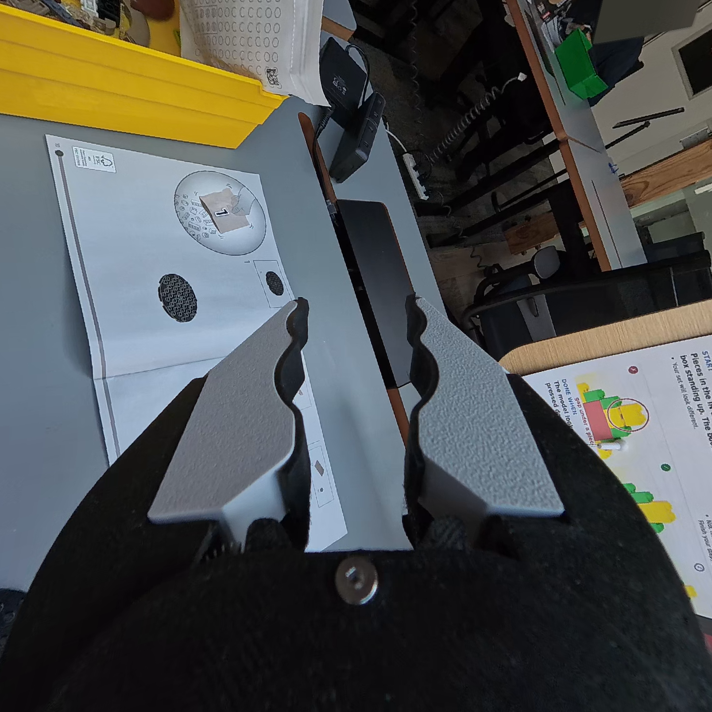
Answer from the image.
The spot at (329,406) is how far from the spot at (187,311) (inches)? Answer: approx 6.6 inches
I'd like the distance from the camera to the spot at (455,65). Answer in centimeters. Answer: That's 201.1 centimeters.
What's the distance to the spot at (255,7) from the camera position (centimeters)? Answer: Somewhere near 24.9 centimeters.
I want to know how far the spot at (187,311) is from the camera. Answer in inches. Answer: Close to 11.7 inches.
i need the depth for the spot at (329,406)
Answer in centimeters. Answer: 38.5 centimeters from the camera.
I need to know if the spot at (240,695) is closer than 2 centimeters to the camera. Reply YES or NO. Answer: NO
